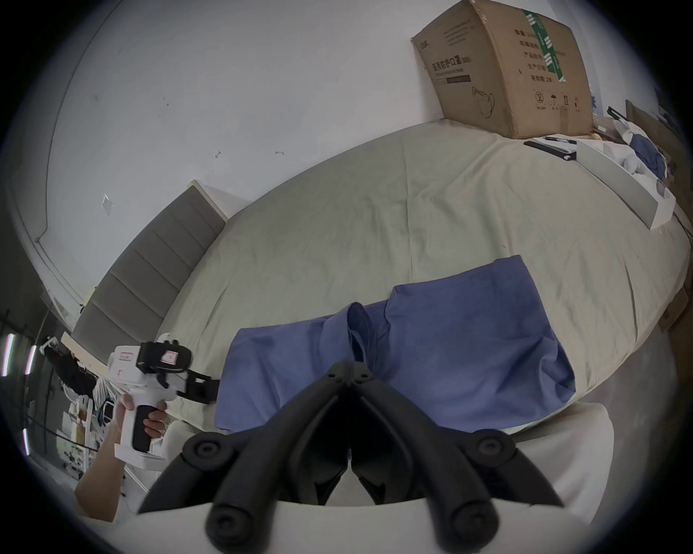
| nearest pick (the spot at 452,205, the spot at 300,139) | The spot at 452,205 |
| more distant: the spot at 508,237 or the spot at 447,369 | The spot at 508,237 |
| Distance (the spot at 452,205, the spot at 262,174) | 113 cm |
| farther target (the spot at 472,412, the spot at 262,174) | The spot at 262,174 |
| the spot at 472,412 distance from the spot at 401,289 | 15 cm |
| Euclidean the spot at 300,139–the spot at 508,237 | 110 cm |
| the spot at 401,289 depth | 23 cm |
